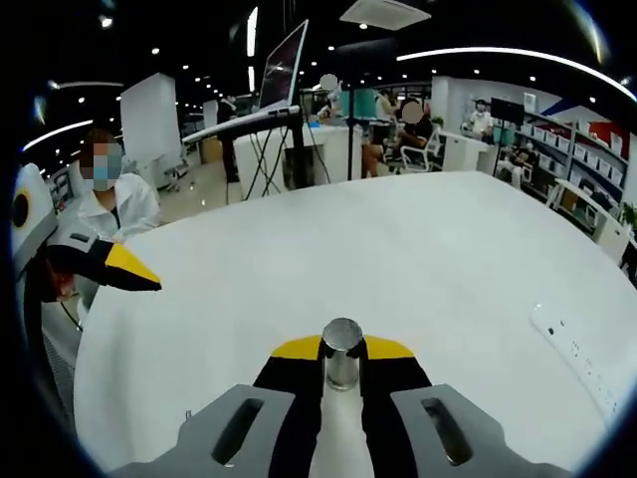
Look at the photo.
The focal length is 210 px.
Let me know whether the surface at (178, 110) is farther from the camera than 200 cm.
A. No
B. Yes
B.

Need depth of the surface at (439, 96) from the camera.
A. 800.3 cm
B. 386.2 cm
B.

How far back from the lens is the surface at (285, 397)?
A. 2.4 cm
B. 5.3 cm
B.

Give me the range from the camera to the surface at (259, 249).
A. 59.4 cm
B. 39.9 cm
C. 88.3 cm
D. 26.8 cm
D.

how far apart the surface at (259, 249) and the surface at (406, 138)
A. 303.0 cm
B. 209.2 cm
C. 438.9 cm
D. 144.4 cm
B.

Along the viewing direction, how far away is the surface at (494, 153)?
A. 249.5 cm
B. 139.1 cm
A.

